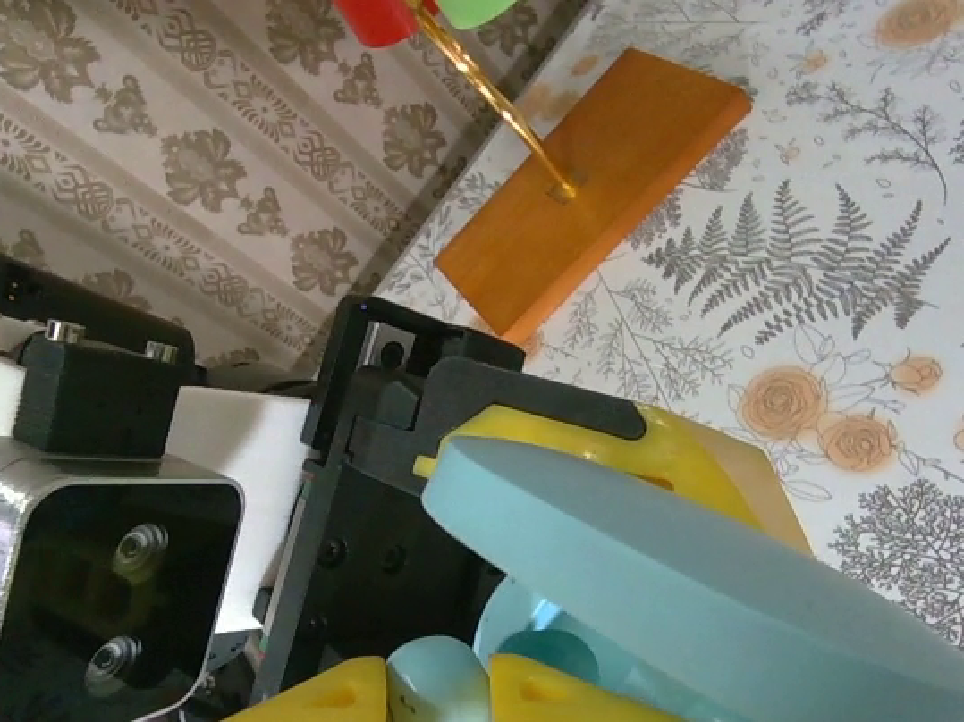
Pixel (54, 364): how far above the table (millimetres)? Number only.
311

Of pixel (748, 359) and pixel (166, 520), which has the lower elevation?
pixel (748, 359)

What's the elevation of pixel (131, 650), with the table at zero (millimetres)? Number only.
286

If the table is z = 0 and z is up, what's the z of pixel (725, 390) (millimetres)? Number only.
0

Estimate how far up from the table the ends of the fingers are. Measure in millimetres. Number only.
263

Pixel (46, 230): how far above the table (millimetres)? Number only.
225

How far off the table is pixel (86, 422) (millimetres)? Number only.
303

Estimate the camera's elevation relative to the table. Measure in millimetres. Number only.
341

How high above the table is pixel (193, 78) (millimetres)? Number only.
199

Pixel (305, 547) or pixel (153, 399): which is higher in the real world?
pixel (153, 399)

